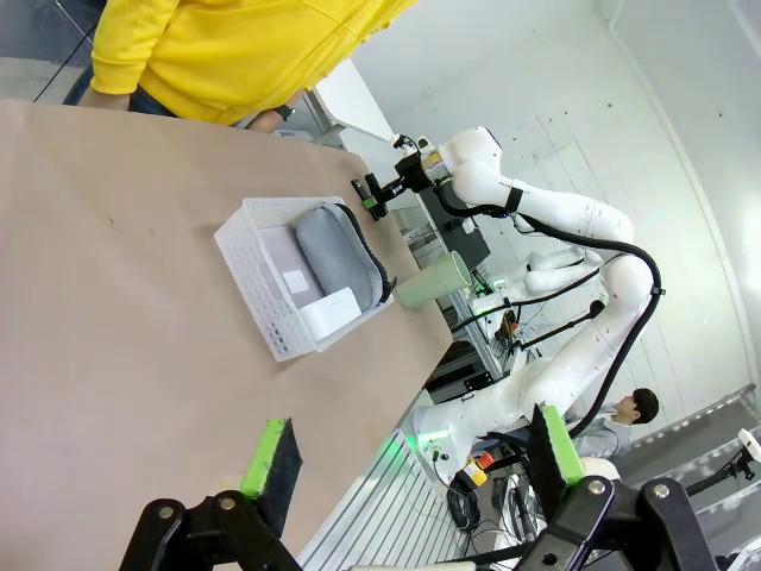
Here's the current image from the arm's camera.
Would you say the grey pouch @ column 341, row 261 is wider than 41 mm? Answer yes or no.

yes

